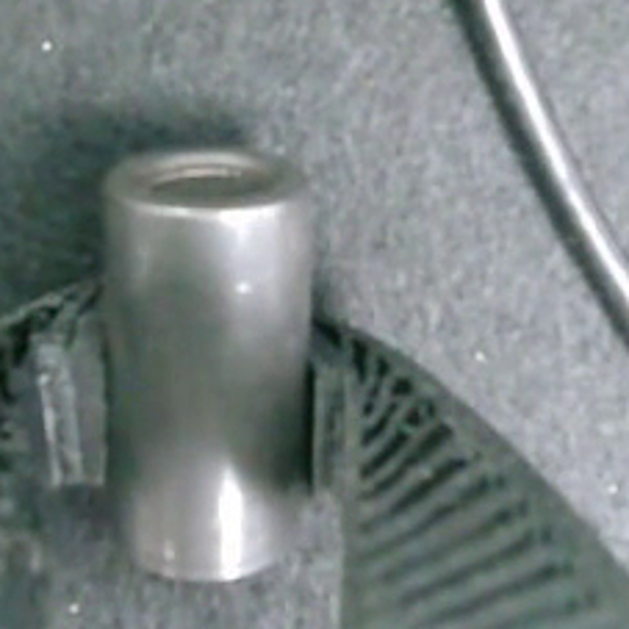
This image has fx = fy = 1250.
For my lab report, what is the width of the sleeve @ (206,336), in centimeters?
1.8
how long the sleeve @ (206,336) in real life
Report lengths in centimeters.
3.9
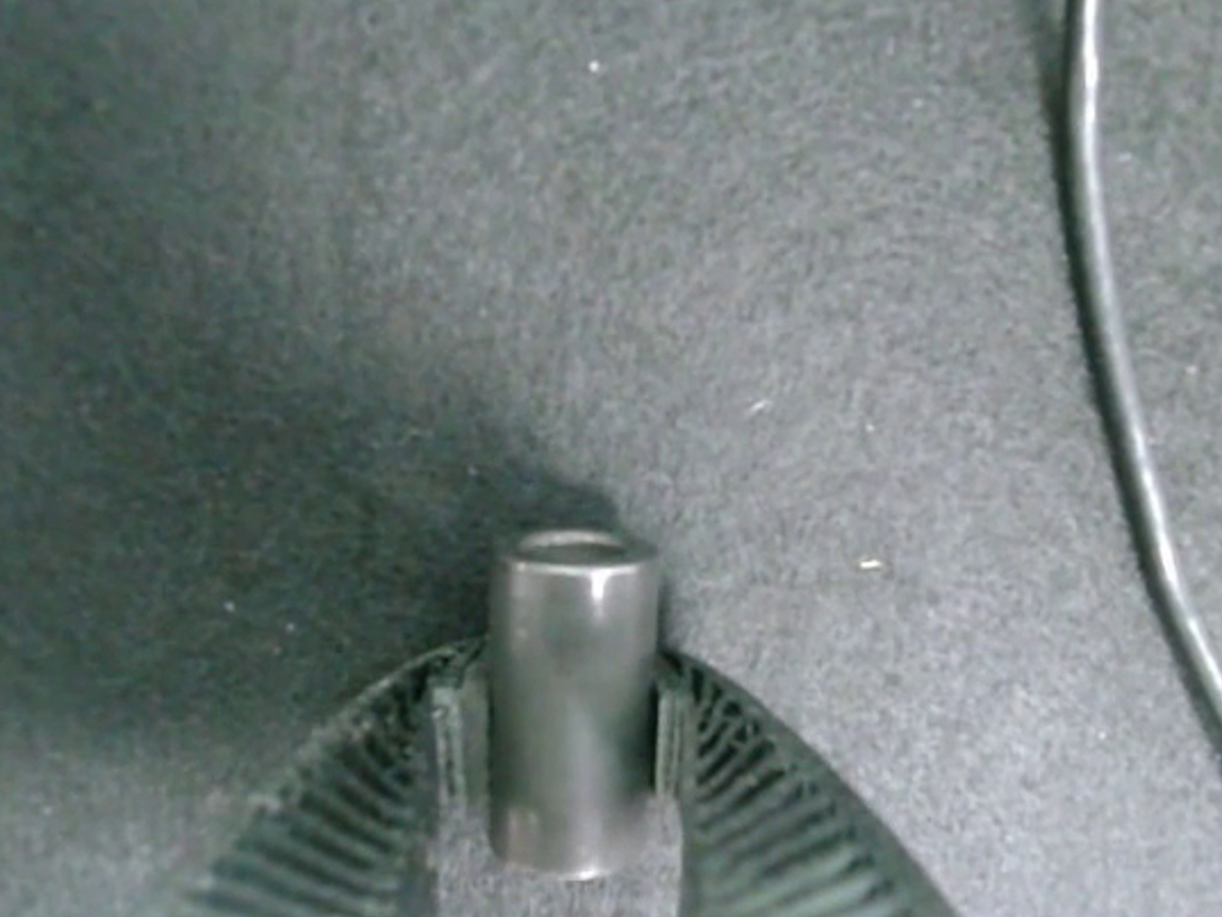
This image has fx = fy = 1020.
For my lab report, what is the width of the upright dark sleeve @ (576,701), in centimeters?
1.8
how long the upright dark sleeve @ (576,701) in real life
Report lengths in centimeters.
3.9
